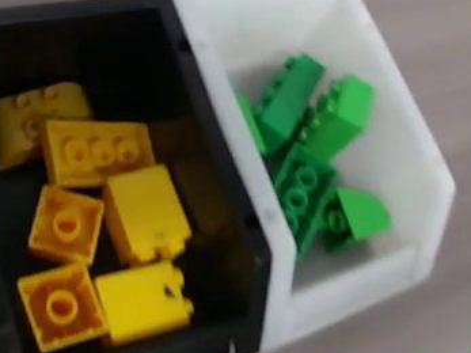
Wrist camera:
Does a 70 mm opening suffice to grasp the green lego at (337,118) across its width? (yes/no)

Yes

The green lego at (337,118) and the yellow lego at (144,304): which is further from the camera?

The green lego

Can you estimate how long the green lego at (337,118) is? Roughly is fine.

50 mm

